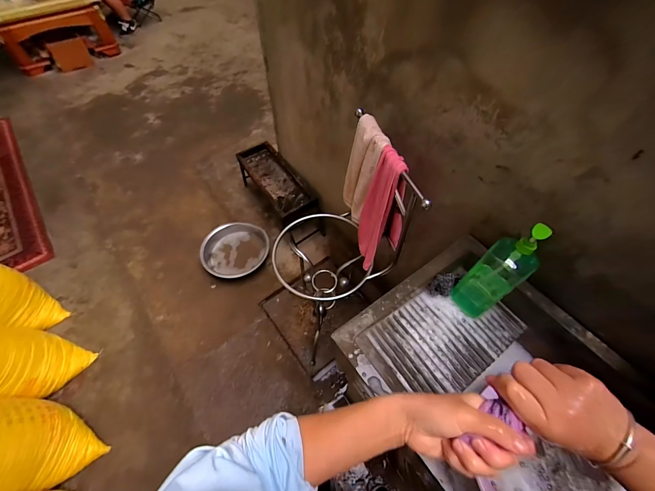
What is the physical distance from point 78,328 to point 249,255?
3.098 ft

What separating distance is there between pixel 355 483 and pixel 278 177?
1594 mm

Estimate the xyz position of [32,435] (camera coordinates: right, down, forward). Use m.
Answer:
(-1.065, 0.689, 1.077)

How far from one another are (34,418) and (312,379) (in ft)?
3.528

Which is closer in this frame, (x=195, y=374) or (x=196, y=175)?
(x=195, y=374)

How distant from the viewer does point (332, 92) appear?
1.094m

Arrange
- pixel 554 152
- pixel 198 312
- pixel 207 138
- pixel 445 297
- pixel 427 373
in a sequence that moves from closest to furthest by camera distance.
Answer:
1. pixel 554 152
2. pixel 427 373
3. pixel 445 297
4. pixel 198 312
5. pixel 207 138

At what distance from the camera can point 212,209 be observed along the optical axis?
6.716 feet

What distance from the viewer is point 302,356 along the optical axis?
151.6 centimetres

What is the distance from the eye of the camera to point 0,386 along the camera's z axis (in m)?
1.147

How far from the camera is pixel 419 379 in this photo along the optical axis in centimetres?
67.3

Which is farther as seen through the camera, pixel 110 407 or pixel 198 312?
pixel 198 312

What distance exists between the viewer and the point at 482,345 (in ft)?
2.464

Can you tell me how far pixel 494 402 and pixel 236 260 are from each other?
165.2cm

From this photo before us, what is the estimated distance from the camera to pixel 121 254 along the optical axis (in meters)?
1.856

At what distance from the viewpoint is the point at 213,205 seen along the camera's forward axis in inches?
81.50

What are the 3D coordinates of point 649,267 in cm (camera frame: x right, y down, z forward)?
(58.1, 4.0, 54.0)

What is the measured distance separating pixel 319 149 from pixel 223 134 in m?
1.538

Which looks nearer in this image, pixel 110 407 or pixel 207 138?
pixel 110 407

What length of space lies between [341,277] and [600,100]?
1.006 metres

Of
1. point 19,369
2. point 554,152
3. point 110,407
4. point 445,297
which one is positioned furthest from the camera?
point 110,407

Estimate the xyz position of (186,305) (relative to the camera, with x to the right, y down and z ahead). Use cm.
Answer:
(-79.1, 34.0, 167.6)

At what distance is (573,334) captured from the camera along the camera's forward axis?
0.698 metres
